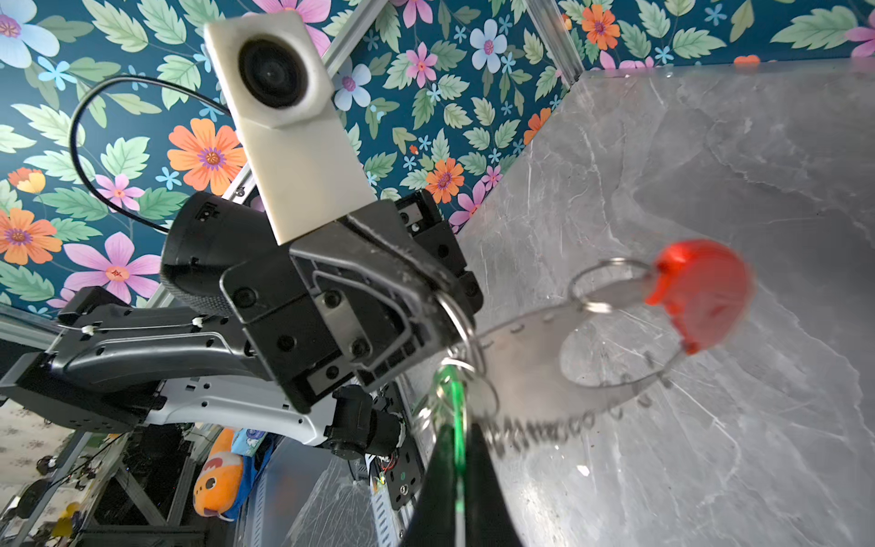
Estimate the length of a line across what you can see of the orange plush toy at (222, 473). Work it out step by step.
Actual size ≈ 10.1 cm
Edges: (203, 466), (240, 481)
Size in pixels = √((240 − 203)² + (481 − 466)²) = 40 px
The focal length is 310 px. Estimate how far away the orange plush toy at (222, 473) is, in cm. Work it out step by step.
Distance from the camera = focal length × actual size / size in pixels = 310 × 10.1 / 40 = 78.3 cm
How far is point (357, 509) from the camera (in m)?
0.523
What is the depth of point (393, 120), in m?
0.638
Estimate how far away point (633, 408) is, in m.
0.336
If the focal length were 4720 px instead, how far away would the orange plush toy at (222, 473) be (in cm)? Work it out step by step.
Distance from the camera = focal length × actual size / size in pixels = 4720 × 10.1 / 40 = 1191.8 cm
